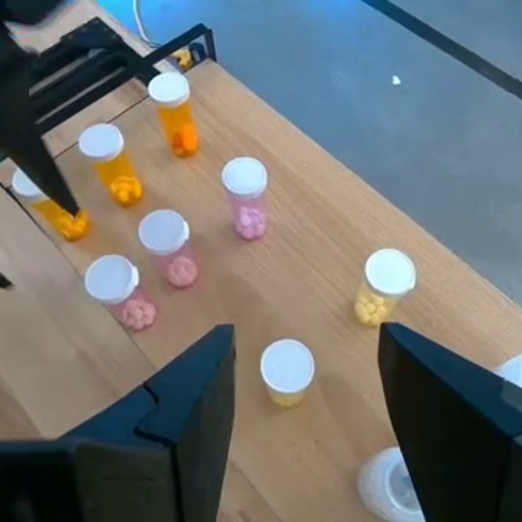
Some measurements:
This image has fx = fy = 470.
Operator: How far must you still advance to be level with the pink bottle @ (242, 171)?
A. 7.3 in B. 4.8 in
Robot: A. 7.3 in
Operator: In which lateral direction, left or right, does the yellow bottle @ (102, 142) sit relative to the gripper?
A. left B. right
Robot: A. left
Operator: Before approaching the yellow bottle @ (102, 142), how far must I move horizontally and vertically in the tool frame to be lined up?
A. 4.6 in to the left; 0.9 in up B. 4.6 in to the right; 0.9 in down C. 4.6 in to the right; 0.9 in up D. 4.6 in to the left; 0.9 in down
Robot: A. 4.6 in to the left; 0.9 in up
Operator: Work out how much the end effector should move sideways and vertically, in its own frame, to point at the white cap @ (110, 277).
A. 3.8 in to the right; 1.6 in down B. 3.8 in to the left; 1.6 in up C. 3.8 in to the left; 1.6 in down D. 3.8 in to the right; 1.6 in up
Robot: C. 3.8 in to the left; 1.6 in down
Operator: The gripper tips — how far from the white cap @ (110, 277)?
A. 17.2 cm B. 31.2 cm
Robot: A. 17.2 cm
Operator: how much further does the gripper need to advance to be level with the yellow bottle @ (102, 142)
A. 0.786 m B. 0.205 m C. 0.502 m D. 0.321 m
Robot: B. 0.205 m
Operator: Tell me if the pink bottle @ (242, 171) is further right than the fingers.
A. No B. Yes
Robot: A. No
